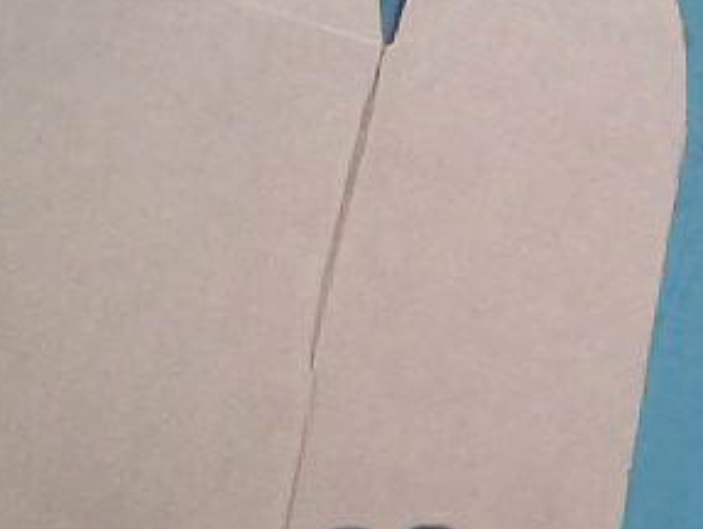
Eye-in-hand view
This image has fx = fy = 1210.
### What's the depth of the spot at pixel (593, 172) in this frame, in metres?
Estimated at 0.383 metres.

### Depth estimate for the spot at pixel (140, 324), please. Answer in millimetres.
Looks like 344 millimetres.

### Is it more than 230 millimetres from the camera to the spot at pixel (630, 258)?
Yep

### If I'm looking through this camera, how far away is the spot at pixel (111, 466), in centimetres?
33.1 centimetres.

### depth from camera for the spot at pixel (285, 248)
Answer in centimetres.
35.8 centimetres, roughly.

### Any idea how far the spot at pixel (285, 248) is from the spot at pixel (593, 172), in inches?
It comes to 4.0 inches.

